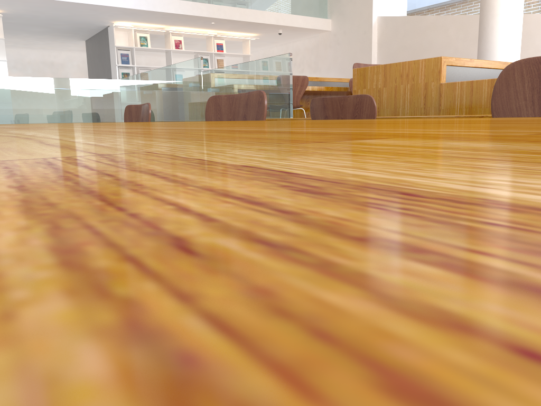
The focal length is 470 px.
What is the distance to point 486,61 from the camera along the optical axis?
3041 mm

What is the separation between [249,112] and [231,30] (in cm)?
849

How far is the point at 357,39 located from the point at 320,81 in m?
3.59

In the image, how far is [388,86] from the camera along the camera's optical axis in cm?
316

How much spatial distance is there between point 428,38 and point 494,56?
3.05m

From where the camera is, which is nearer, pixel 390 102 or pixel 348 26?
pixel 390 102

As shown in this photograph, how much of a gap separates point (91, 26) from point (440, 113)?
7.75 meters

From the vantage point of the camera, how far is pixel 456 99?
2732 mm

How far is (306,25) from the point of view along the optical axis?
919 cm

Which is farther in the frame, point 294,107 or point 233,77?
point 294,107

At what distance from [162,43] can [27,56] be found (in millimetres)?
3448

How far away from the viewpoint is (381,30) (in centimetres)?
862

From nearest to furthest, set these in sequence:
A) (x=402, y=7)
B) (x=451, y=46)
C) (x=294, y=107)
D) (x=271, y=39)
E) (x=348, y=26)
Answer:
(x=294, y=107)
(x=451, y=46)
(x=402, y=7)
(x=348, y=26)
(x=271, y=39)

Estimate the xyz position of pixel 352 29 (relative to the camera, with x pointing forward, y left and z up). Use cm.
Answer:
(904, -159, 335)

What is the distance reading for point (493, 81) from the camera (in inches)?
99.6

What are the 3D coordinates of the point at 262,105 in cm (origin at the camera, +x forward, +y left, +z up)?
(136, 2, 28)

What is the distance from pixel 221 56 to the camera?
9.82 m

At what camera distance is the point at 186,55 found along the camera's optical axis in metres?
12.9

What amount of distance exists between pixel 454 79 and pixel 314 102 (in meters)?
1.34

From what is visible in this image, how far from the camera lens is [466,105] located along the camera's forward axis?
8.79 feet

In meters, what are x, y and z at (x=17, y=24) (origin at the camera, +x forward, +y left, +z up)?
(8.30, 4.49, 3.17)

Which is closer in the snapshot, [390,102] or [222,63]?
[390,102]

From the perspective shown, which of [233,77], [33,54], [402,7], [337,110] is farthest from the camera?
[33,54]
